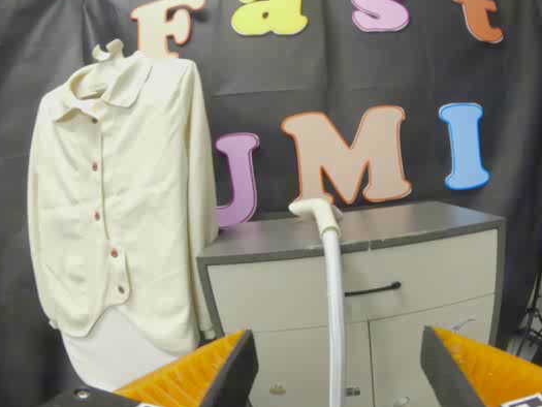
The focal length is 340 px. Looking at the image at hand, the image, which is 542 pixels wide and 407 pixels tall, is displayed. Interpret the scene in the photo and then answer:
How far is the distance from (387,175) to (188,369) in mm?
925

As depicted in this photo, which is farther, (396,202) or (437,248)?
(396,202)

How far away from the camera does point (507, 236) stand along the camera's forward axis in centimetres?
95.3

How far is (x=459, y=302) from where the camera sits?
530 mm

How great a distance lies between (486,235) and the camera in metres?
0.51

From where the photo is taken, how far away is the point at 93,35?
94.2cm

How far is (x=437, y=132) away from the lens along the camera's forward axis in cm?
91.9

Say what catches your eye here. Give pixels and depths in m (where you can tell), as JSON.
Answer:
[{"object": "cabinet", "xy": [356, 326], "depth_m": 0.542}, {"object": "hanger", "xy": [107, 54]}, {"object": "shirt", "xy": [121, 202], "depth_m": 0.586}]

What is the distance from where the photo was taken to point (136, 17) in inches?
36.29

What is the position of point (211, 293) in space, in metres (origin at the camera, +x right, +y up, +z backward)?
(-0.105, -0.171, -0.543)

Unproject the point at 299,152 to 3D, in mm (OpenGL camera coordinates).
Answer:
(78, 164, -935)

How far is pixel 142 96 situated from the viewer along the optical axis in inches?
23.06

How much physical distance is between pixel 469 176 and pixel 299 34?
74.0 centimetres

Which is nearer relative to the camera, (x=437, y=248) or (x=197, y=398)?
(x=197, y=398)

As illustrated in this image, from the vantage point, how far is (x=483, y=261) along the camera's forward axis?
518mm

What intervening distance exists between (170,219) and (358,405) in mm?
564

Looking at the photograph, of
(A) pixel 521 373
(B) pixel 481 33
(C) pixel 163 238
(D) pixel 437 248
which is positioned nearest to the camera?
(A) pixel 521 373

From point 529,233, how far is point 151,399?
50.92 inches
